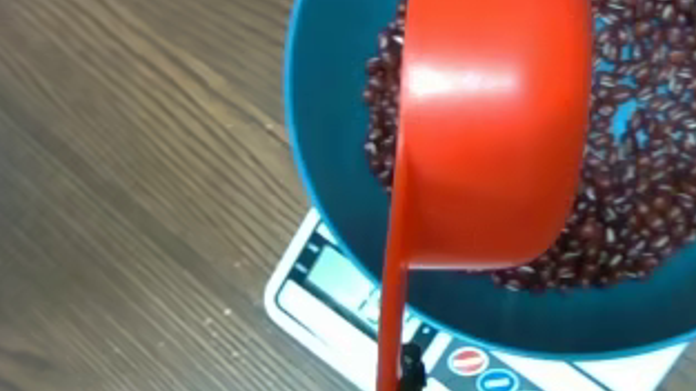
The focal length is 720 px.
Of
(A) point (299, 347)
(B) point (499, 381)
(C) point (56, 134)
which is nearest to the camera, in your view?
(B) point (499, 381)

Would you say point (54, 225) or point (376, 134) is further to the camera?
point (54, 225)

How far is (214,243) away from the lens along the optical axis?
34.5cm

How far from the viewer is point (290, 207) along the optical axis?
13.13 inches

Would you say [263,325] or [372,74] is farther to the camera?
[263,325]

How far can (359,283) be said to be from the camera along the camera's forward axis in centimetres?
30.0

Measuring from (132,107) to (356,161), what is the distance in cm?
16.5

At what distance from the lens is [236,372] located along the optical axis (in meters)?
0.335

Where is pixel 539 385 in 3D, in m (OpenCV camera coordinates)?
(0.074, 0.074, 0.270)

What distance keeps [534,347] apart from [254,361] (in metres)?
0.170

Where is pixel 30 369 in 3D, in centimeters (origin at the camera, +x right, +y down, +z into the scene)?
(-15.8, 8.8, 37.2)

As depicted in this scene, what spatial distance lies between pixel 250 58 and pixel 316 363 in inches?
5.69

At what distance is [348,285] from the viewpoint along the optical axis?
30.2 cm

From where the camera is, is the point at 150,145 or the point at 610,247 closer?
the point at 610,247

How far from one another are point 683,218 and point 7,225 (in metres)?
0.323

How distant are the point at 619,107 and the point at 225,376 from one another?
210 mm

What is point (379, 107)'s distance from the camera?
255 mm

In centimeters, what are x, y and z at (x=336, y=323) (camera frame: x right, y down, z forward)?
(-0.4, 5.4, 30.3)

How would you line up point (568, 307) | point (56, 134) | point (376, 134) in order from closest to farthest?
point (568, 307), point (376, 134), point (56, 134)

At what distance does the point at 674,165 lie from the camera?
0.235m

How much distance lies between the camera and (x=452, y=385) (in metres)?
0.285

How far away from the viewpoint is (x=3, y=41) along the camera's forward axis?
396mm

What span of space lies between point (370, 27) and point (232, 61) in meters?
0.114
